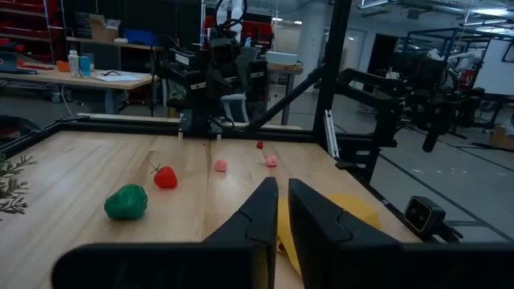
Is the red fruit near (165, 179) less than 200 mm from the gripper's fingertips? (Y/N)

N

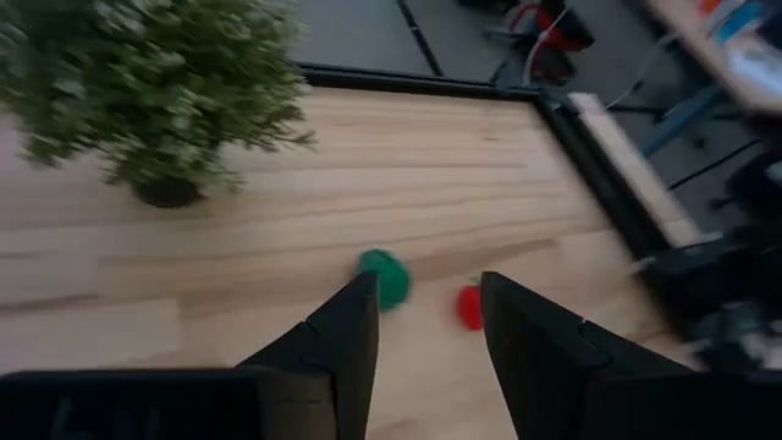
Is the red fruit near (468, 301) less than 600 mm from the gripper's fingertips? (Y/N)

Y

